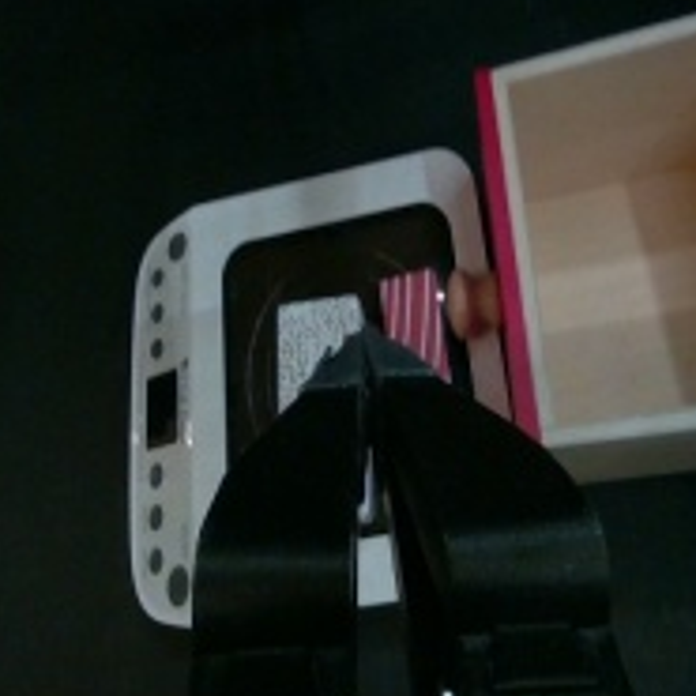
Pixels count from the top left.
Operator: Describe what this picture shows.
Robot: A black gripper reaches over a white-framed cooktop-like appliance holding a speckled white block and a red-and-white striped block, beside an open wooden drawer or box on a dark surface.
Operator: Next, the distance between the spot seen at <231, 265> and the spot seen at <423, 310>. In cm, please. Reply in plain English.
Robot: It comes to 10.3 centimeters.
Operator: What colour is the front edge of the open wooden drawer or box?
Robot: Pinkish red
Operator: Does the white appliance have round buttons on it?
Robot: Yes, there is a row of round grey buttons along one side of it.
